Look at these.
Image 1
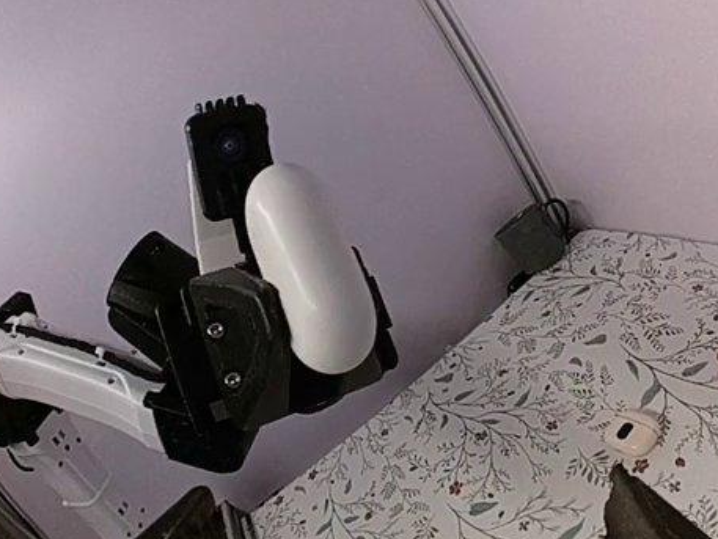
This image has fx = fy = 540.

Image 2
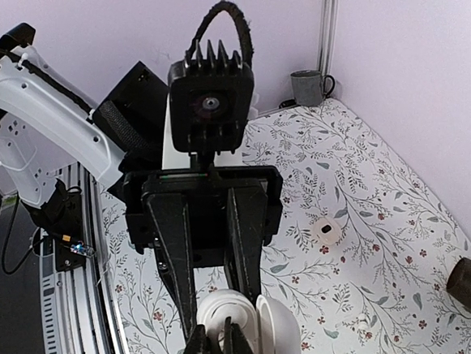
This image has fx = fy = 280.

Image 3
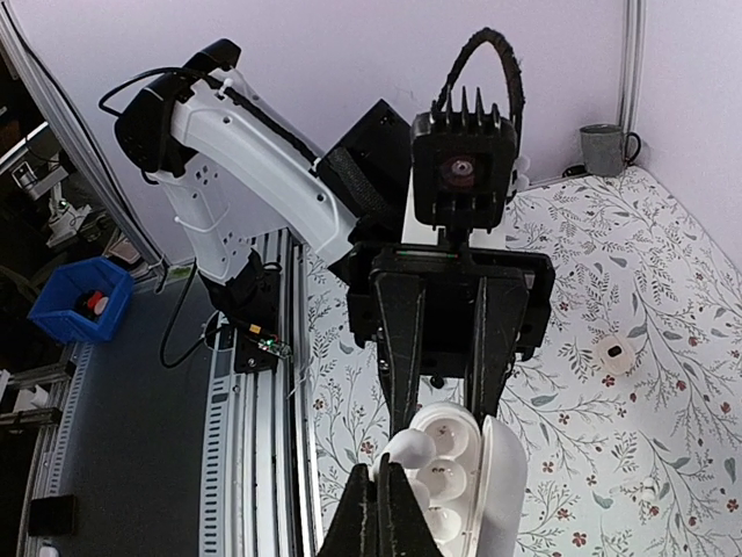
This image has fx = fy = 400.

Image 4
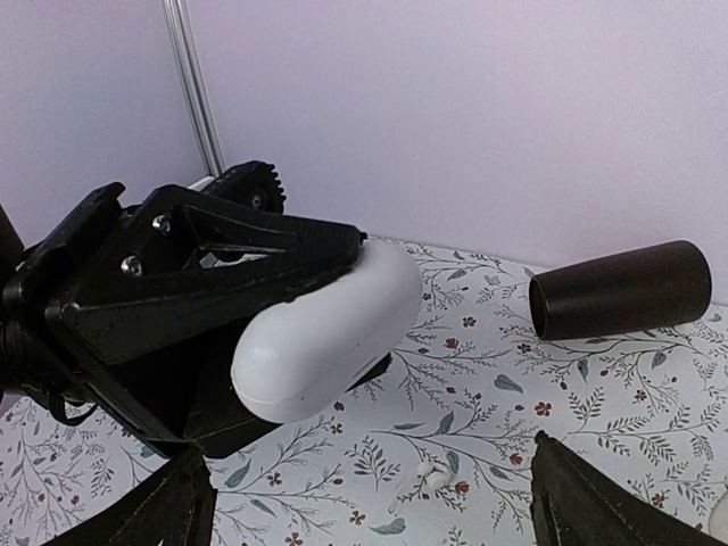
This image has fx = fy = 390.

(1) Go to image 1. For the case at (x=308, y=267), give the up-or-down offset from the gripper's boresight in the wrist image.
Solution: 18 mm up.
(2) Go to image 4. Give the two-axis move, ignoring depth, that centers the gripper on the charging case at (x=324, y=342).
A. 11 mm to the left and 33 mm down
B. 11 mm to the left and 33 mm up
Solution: B.
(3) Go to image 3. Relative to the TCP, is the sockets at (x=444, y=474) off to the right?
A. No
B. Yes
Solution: B.
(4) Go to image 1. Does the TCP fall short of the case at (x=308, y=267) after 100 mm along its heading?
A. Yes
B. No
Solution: B.
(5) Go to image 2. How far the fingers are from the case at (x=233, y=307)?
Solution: 13 mm.
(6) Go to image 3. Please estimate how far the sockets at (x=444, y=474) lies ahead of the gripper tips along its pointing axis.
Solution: 14 mm.
